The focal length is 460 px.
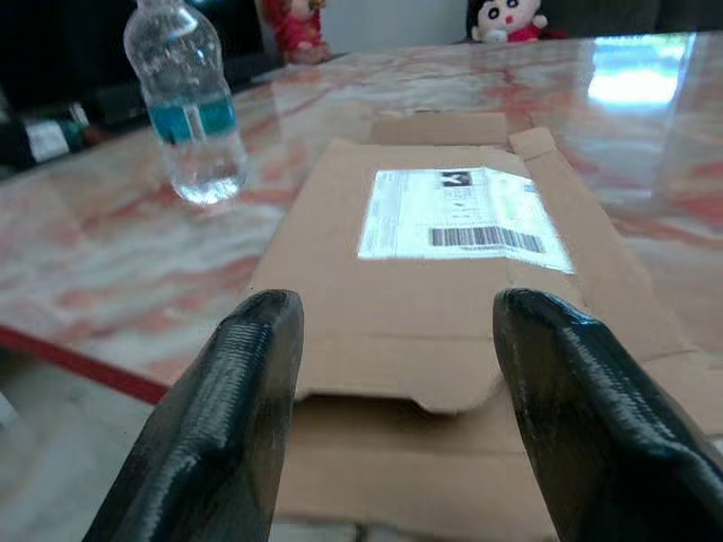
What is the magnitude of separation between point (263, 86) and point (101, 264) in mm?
463

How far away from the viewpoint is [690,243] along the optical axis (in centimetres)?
20.8

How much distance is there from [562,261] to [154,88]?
0.24 m

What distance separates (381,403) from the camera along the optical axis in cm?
13.8

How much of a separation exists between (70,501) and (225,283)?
95.6 cm

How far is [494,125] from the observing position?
338mm

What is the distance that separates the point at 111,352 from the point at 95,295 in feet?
0.17

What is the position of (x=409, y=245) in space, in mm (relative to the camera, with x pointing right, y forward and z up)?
(19, 198, 12)

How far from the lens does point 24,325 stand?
21.0 centimetres

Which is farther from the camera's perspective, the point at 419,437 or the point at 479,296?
the point at 479,296

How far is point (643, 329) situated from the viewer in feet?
0.52

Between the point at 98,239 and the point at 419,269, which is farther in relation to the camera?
the point at 98,239

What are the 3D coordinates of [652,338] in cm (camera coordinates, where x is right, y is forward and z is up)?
(9.8, 15.5, -2.2)

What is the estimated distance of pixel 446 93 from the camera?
0.50 m

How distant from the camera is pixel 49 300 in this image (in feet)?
0.74

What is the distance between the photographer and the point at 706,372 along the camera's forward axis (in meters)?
0.14

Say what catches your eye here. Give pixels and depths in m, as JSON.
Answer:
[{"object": "cardboard", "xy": [452, 293], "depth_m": 0.168}, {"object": "bottle", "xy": [185, 108], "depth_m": 0.278}]

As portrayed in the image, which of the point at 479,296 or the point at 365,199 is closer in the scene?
the point at 479,296
